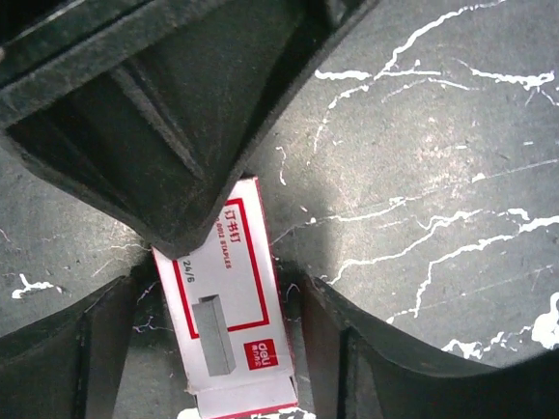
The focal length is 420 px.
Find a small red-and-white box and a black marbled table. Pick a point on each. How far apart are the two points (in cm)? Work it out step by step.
Small red-and-white box: at (228, 290), depth ≈ 13.9 cm
Black marbled table: at (455, 193), depth ≈ 14.6 cm
Offset across the image ≈ 8.6 cm
Depth offset = 14.6 - 13.9 = 0.7 cm
Straight-line distance = √(offset across the image² + depth offset²) = √(8.6² + 0.7²) = 8.6 cm
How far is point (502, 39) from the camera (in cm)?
13.6
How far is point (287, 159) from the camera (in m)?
0.145
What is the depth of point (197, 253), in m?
0.136
